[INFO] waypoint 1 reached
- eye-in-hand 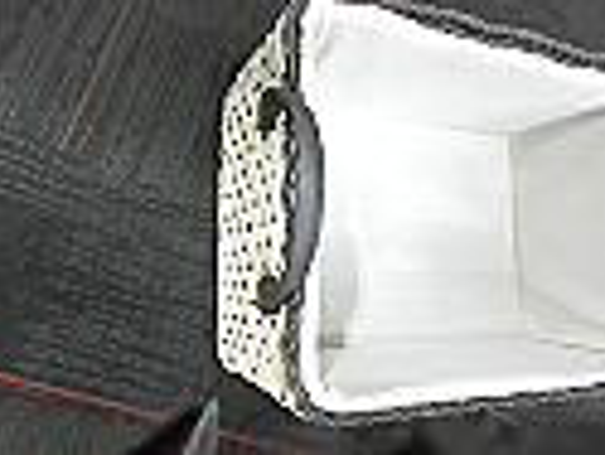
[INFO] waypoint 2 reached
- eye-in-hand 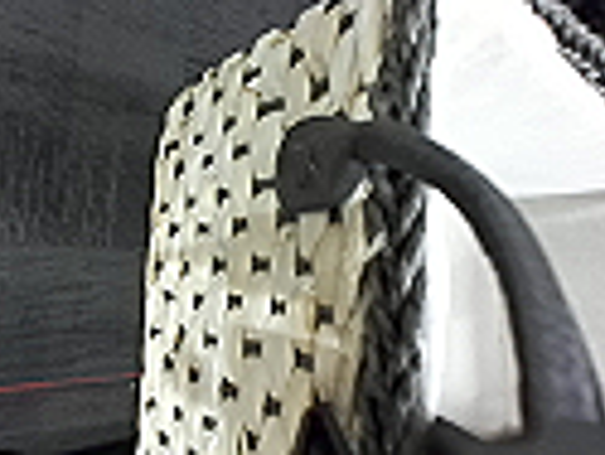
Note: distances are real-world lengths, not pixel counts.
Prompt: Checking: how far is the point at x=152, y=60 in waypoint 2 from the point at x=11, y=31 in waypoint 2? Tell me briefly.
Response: Just about 7.4 inches.

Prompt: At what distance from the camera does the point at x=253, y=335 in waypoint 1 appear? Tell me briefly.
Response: Roughly 12.8 inches from the viewpoint.

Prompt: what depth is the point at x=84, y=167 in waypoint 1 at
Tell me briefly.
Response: About 15.0 inches from the camera.

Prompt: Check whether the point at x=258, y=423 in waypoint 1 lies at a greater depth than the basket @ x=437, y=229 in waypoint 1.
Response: no

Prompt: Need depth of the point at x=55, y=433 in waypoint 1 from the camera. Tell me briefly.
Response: Its depth is about 13.6 inches.

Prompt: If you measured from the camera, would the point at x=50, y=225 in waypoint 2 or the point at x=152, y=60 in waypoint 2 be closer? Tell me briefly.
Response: That's the point at x=50, y=225 in waypoint 2.

